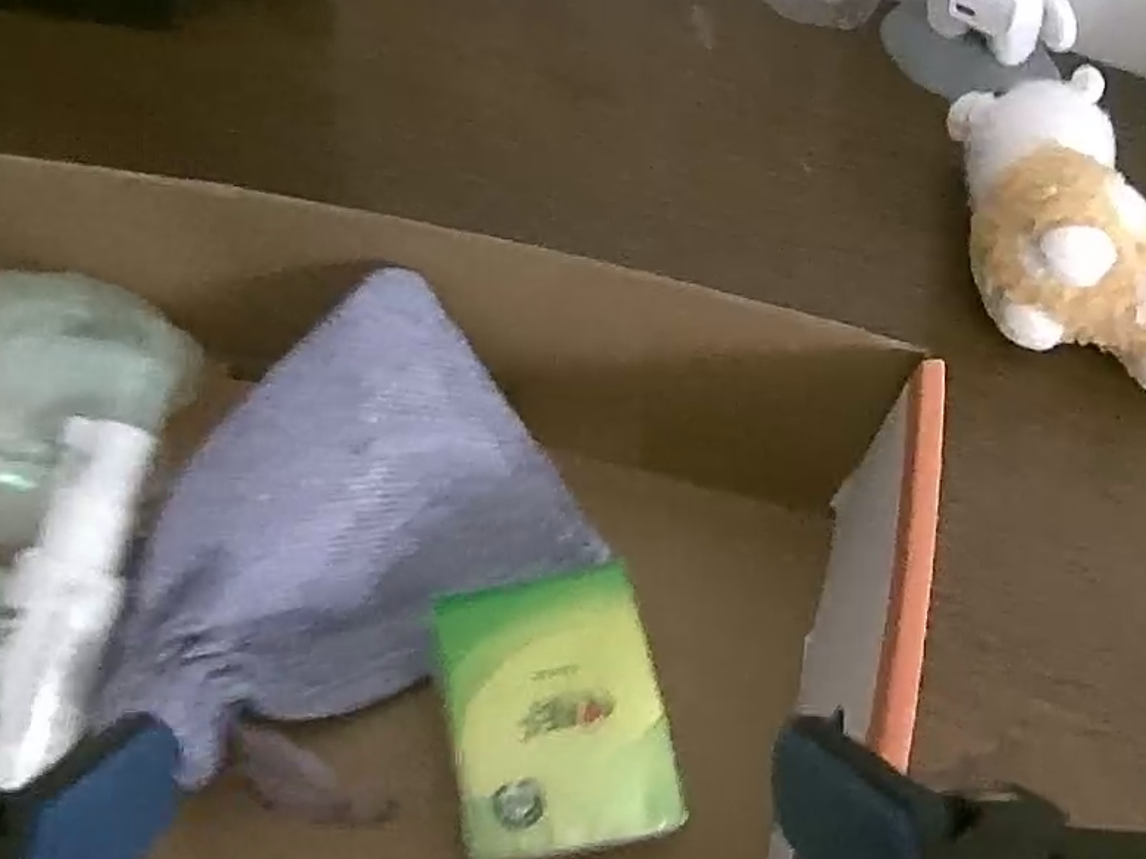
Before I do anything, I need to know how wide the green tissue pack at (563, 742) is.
49 millimeters
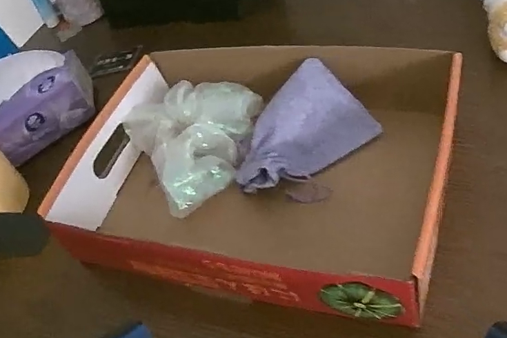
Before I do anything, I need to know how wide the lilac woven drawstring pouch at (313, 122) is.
76 millimeters
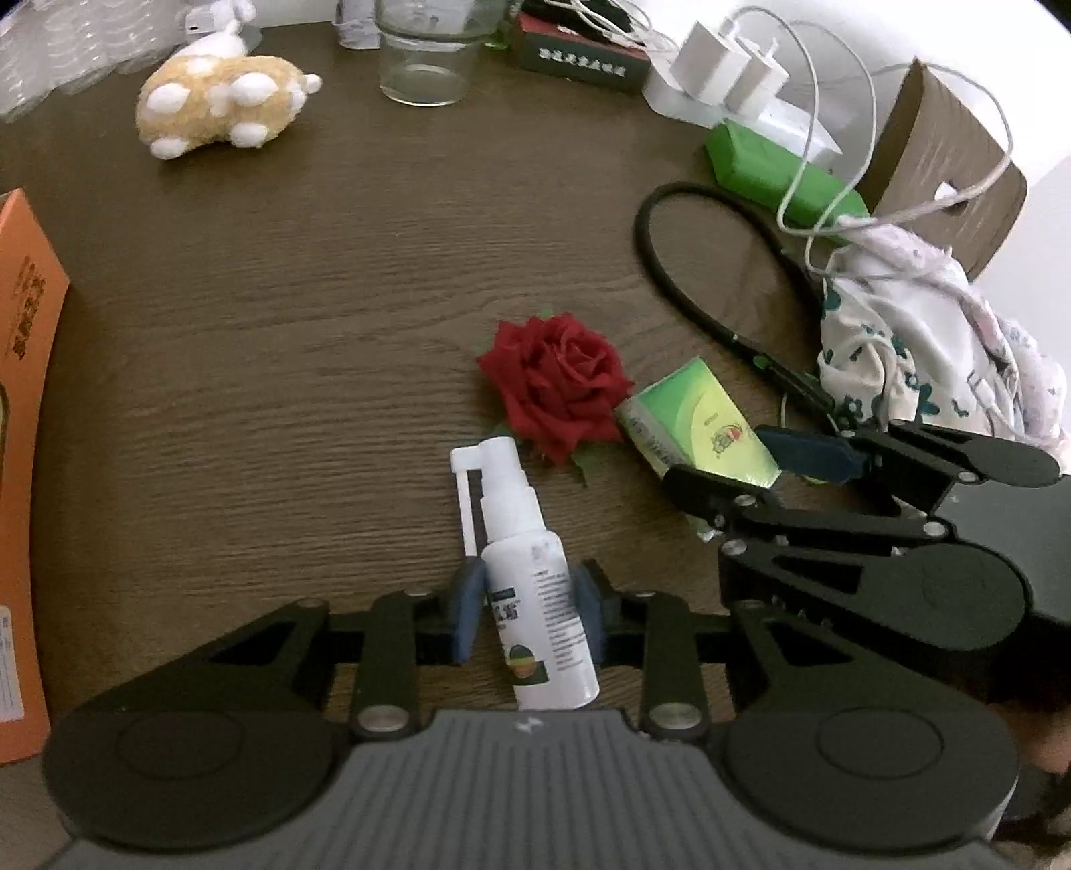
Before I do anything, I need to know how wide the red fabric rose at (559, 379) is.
49 millimeters
